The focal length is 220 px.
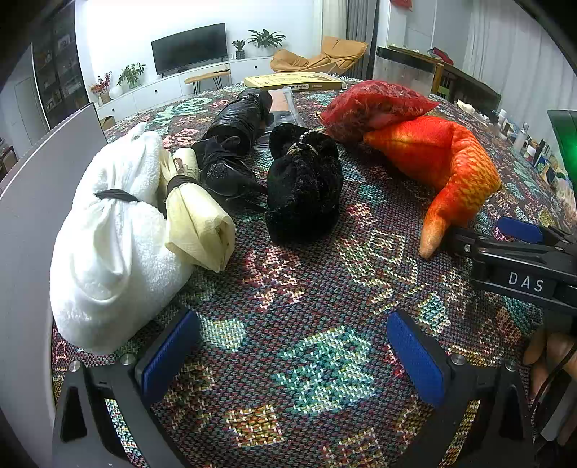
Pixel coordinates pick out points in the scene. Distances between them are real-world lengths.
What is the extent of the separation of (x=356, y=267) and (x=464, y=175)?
95 millimetres

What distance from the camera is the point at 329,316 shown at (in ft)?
0.38

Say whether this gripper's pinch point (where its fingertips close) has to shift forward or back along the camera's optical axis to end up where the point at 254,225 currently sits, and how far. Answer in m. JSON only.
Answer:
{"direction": "forward", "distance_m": 0.024}

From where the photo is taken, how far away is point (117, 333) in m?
0.07

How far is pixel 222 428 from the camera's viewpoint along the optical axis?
0.08 meters

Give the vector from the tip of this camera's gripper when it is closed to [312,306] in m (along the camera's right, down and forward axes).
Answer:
(0.012, -0.002, -0.011)

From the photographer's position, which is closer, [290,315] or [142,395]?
[142,395]

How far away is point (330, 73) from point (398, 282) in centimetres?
204.2

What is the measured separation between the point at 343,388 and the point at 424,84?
1.117 feet

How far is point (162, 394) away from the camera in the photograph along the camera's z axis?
6.1 cm

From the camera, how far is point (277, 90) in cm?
31.6

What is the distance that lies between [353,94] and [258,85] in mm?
328

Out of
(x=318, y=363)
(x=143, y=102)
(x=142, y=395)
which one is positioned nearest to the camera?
(x=142, y=395)

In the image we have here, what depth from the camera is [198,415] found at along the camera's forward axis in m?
0.08

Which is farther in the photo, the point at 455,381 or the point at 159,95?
the point at 159,95

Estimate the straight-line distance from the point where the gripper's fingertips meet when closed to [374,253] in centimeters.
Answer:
6.3

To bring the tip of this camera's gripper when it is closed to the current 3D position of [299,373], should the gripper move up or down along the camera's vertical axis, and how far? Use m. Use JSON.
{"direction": "down", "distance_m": 0.028}

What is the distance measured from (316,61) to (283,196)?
6.676 ft

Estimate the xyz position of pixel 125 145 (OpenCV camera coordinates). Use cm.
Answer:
(-11.4, -7.0, 10.9)

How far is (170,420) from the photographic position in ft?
0.25

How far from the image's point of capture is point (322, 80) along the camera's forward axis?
0.38 m

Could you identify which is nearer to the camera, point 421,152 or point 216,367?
point 216,367

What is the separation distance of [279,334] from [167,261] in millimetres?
69

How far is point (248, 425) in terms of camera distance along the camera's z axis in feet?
0.26

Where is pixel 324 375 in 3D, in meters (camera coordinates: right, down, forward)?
(0.016, 0.064, 0.097)

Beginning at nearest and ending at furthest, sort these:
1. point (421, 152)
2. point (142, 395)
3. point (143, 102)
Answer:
point (142, 395) < point (421, 152) < point (143, 102)

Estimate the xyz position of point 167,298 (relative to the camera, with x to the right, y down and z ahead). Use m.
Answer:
(-0.067, 0.028, 0.105)
